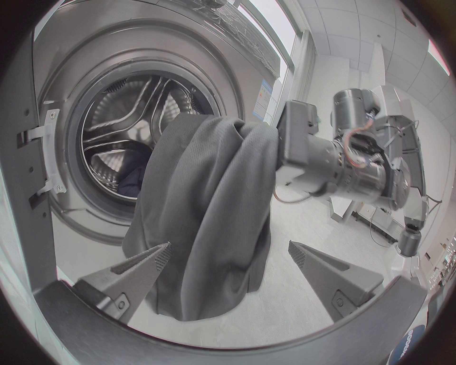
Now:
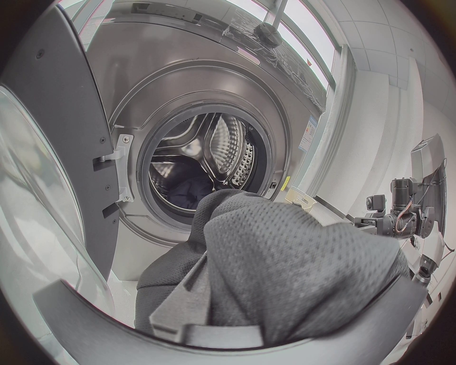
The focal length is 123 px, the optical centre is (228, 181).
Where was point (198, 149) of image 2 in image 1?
[147, 132]
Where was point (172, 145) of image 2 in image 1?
[117, 129]
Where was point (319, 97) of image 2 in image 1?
[272, 61]
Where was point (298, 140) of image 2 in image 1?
[251, 106]
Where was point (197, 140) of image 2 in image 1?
[144, 122]
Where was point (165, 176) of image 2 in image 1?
[117, 170]
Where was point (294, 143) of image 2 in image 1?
[247, 109]
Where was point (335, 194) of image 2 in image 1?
hidden
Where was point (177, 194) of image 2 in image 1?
[127, 184]
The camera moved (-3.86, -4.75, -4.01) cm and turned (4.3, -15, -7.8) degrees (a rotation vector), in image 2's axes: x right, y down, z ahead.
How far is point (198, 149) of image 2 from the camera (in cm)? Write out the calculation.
Match in image 1: (147, 132)
Lens distortion: too large to triangulate
Depth by eye ≈ 49.4 cm
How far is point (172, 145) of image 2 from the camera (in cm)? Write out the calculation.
Match in image 1: (117, 129)
Lens distortion: too large to triangulate
Depth by eye ≈ 44.4 cm
